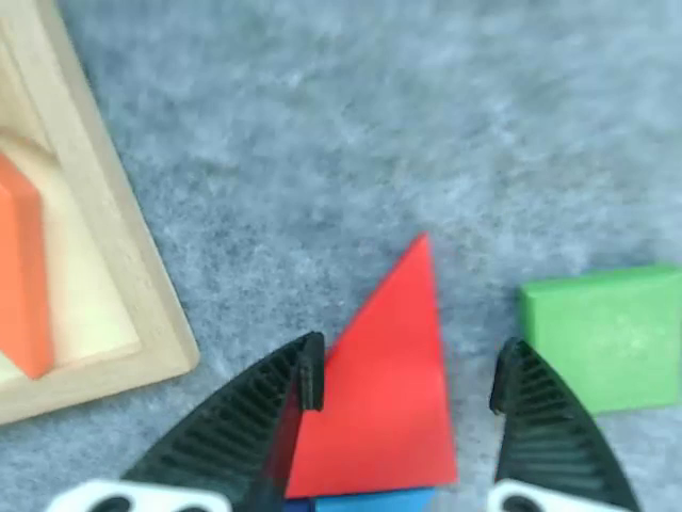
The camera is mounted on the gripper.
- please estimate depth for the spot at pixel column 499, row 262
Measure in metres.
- 0.116 metres, roughly.
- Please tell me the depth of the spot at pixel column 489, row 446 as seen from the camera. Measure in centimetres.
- Maybe 13.0 centimetres.
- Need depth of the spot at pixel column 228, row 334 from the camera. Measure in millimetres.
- 127 millimetres.
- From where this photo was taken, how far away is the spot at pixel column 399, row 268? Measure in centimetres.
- Roughly 11.2 centimetres.
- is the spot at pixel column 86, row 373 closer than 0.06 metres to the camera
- nope
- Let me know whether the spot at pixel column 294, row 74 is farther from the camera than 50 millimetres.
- yep
